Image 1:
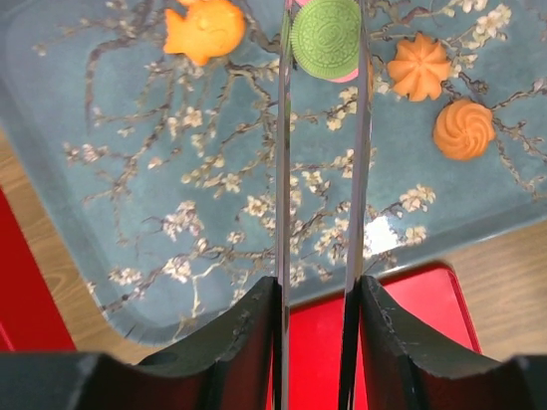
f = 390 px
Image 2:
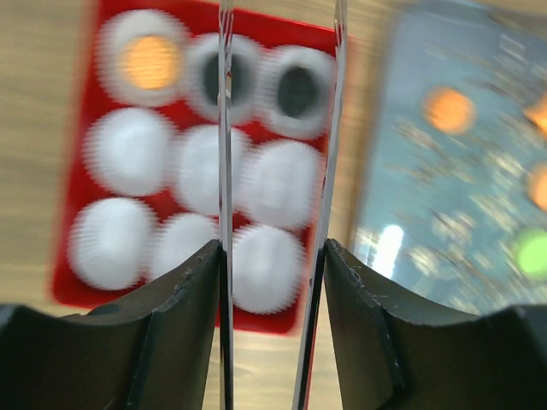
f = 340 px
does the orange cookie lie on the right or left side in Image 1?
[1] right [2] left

[1]

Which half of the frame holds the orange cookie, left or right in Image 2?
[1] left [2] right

[2]

